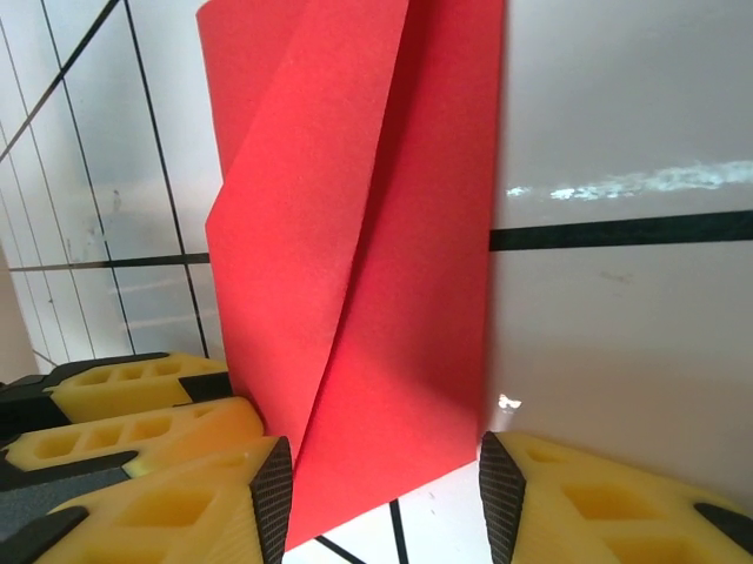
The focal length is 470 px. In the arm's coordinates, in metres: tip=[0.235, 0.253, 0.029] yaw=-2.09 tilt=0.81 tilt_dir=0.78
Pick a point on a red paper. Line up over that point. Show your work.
Red paper: at (351, 299)
Where the gripper would land: (438, 425)
Error right in the image ~ -0.027 m
Error up in the image ~ 0.025 m
Image right, in the arm's axes = (cos(yaw), sin(yaw)) = (cos(-2.09), sin(-2.09)) = (-0.496, -0.868)
Image up, in the arm's axes = (-sin(yaw), cos(yaw)) = (0.868, -0.496)
Move = error right * image right + error up * image up = -0.027 * (-0.496, -0.868) + 0.025 * (0.868, -0.496) = (0.035, 0.011) m
Target = tip + move = (0.235, 0.253) + (0.035, 0.011) = (0.270, 0.264) m
Distance to move = sqrt(0.035**2 + 0.011**2) = 0.037 m
Lined up already (within 0.02 m)? 0.037 >= 0.02, so no
